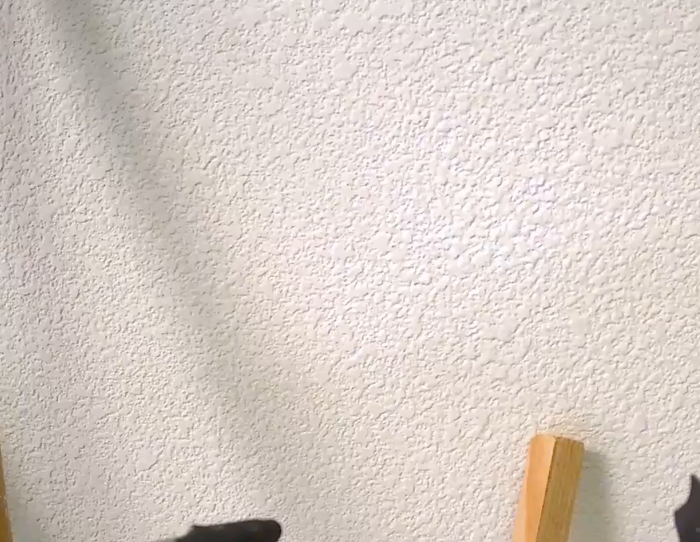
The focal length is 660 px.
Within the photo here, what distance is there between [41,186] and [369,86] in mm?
167

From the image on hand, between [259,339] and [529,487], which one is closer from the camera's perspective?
[529,487]

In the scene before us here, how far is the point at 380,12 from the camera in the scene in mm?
290

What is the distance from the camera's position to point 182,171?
31.8 centimetres

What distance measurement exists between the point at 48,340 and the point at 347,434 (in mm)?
160

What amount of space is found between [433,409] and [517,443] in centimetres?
4.5

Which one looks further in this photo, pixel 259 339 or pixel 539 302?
pixel 259 339

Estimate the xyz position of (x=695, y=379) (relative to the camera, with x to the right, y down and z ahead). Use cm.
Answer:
(16.2, 4.8, 28.4)

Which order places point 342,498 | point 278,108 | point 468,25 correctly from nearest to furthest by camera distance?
point 468,25, point 278,108, point 342,498

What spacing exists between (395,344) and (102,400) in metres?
0.156

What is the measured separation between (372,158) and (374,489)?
0.162 meters

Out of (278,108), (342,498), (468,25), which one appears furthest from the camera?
(342,498)

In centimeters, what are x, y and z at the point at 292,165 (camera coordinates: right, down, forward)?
(-2.7, -4.9, 30.7)

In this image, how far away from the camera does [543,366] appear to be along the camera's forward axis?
0.297 m

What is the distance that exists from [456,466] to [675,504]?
0.376 feet

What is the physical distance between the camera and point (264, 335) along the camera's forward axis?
1.057 feet

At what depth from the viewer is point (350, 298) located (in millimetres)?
311

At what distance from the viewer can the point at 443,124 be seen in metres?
0.291

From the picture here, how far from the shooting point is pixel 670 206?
0.276 metres

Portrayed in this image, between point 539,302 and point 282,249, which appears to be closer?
point 539,302

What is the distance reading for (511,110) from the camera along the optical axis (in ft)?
0.934

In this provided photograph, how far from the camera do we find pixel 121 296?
0.333 meters

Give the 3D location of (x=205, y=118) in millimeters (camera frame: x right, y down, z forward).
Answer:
(-66, -70, 312)
